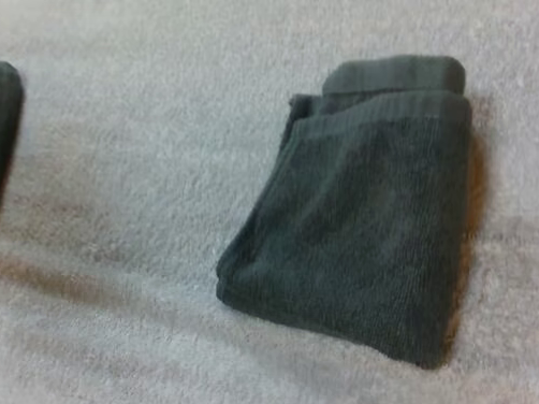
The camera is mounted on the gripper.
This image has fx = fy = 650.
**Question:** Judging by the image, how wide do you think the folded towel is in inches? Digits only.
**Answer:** 4.3

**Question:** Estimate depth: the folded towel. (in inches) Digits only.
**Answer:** 12.8

